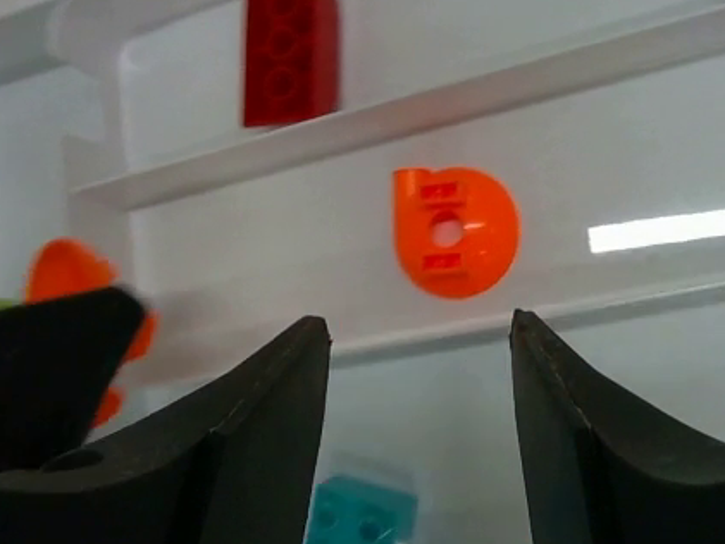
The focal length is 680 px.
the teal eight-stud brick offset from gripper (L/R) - left 2.2 centimetres
